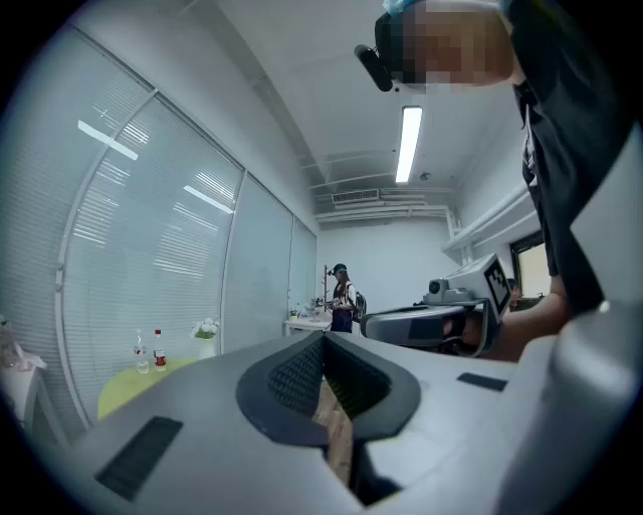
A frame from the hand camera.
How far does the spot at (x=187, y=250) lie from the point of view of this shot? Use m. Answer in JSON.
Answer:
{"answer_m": 0.86}
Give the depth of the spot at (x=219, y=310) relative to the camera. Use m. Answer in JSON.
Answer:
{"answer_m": 1.07}
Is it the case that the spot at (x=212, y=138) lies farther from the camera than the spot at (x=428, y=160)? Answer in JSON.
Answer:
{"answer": false}
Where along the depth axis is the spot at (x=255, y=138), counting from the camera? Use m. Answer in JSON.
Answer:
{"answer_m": 1.47}
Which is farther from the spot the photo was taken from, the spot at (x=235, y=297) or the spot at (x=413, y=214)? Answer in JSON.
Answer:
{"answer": "spot at (x=413, y=214)"}
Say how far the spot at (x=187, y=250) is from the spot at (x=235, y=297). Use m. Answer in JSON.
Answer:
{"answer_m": 0.59}
